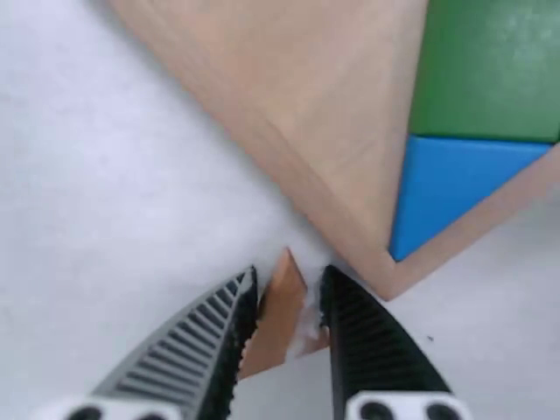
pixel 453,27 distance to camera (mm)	86
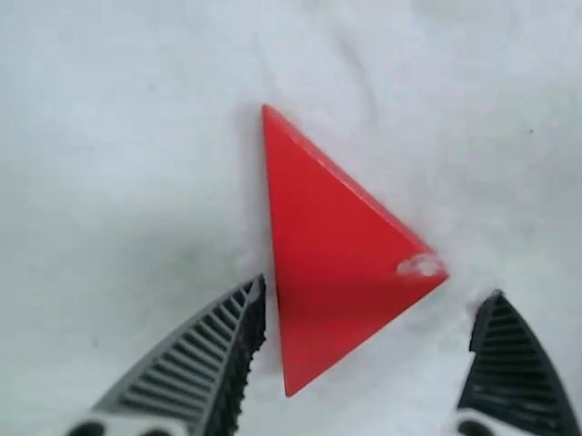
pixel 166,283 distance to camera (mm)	121
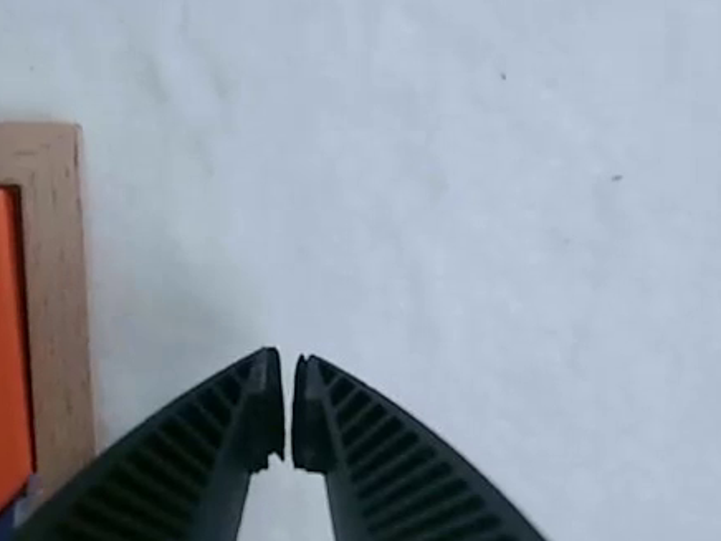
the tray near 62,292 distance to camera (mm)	119
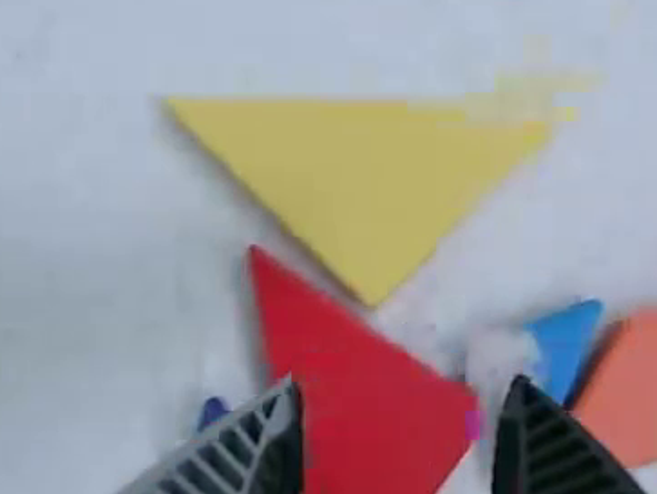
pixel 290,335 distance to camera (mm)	185
